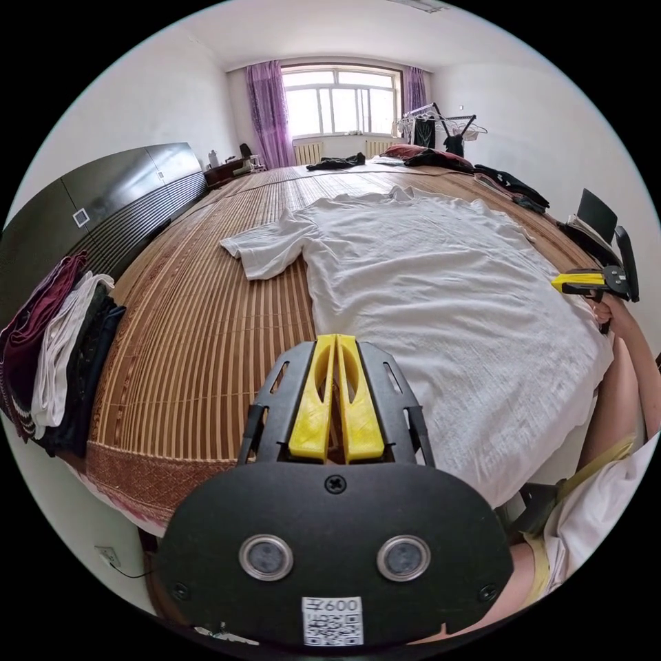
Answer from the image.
[request] Depth-wise, which is further back, the point at column 184, row 202 or the point at column 339, row 323? Answer in a sentence.
[reply] The point at column 184, row 202 sits farther back.
[request] Would you say the point at column 424, row 390 lies more than 20 centimetres from where the camera is?
[reply] no
[request] How much is the distance from the point at column 290, row 418 to the point at column 424, row 390? Use cm. Tell me briefly.
[reply] About 12.8 centimetres apart.
[request] How far apart, point to point, are the point at column 339, row 323 and the point at column 184, row 202? Use cm. Answer in a sentence.
[reply] It comes to 152.1 centimetres.
[request] How much distance separates the camera from the point at column 208, row 234? Use cm. Tell me briefly.
[reply] Depth: 39.9 centimetres.
[request] What distance separates the point at column 489, row 380 from the point at column 208, row 234? Use cm. Tell me briefly.
[reply] About 62.2 centimetres.
[request] How far is the point at column 359, row 310 from where the picture was taken? Use cm. Answer in a sentence.
[reply] Its depth is about 21.4 centimetres.
[request] distance camera the point at column 290, row 418
Use cm. Answer in a sentence.
[reply] I'd say 7.1 centimetres.
